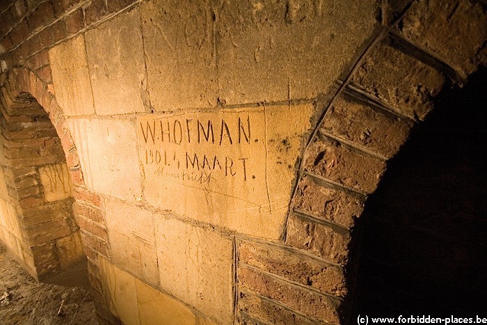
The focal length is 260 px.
The red brick located at (294, 267) appears at a camera distance of 48 cm.
At full length, the red brick located at (294, 267) measures close to 21 cm.
